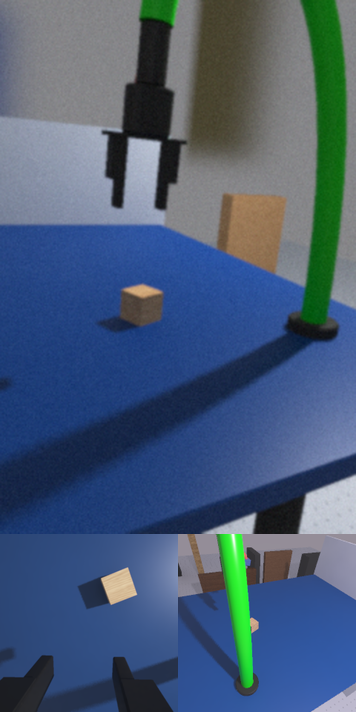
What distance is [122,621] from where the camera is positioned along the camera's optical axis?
34.3cm

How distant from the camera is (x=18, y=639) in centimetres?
36.7

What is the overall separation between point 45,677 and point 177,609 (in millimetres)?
317

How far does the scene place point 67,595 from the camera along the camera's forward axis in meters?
0.340

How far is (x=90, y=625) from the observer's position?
349mm

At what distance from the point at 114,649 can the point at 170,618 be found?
14.2 centimetres

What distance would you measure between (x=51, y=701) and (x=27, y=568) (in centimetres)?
32.2

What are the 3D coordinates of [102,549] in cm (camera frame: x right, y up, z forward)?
(2.9, 15.3, 31.7)

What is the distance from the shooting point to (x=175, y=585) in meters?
0.321

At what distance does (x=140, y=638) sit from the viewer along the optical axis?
348 millimetres

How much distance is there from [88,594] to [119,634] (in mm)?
115

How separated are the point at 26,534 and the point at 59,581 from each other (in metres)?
0.113

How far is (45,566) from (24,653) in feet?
0.675

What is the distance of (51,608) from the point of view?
0.348 m

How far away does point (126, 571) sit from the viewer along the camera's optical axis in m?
0.273

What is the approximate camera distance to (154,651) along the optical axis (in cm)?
35.1

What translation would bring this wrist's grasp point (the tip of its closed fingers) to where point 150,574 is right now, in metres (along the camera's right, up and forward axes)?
(0.135, 0.145, 0.174)

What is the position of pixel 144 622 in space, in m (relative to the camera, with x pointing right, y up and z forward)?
(0.126, 0.002, 0.340)

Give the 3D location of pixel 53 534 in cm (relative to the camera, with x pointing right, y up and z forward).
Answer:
(-7.2, 18.1, 31.8)
